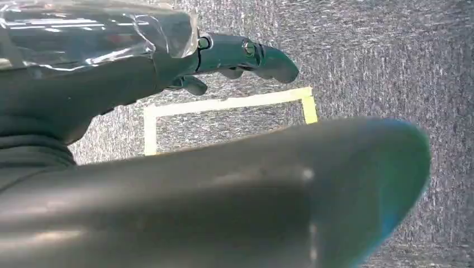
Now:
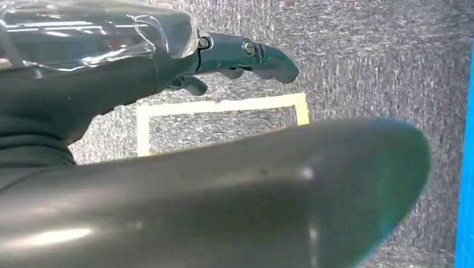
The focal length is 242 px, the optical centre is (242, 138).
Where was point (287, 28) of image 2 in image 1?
[290, 23]
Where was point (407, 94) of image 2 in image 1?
[416, 83]
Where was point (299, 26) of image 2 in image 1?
[302, 21]
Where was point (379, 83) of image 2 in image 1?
[386, 73]
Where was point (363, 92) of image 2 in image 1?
[370, 84]
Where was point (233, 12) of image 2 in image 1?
[237, 11]
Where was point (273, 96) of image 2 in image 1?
[279, 91]
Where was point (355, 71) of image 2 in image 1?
[361, 63]
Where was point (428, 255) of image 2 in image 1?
[450, 252]
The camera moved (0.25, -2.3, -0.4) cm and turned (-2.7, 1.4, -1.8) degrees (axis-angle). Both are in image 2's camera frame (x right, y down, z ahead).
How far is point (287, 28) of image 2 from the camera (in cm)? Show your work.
Same point in image 1: (290, 23)
Lens distortion: small
Corrected for the turn = (290, 23) rotated by (2.7, -1.4, 1.8) degrees = (289, 11)
Shift in y = 11 − 28 = -17 px
Pixels from centre = 11 − 138 = -127 px
Depth = (focal length × move down − pixels from centre × move ahead) / shift = (242 × (-2.3) − (-127) × (-0.4)) / (-17) = (-556.6 − 50.8) / (-17) = -607.4 / (-17) = 35.7 cm
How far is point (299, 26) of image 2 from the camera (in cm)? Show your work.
Same point in image 1: (302, 21)
Lens distortion: small
Corrected for the turn = (302, 21) rotated by (2.7, -1.4, 1.8) degrees = (301, 9)
Shift in y = 9 − 26 = -17 px
Pixels from centre = 9 − 138 = -129 px
Depth = (focal length × move down − pixels from centre × move ahead) / shift = (242 × (-2.3) − (-129) × (-0.4)) / (-17) = (-556.6 − 51.6) / (-17) = -608.2 / (-17) = 35.8 cm
